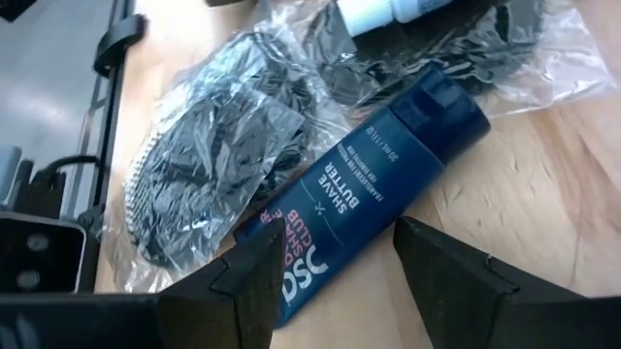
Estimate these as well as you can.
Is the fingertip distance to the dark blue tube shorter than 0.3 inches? No.
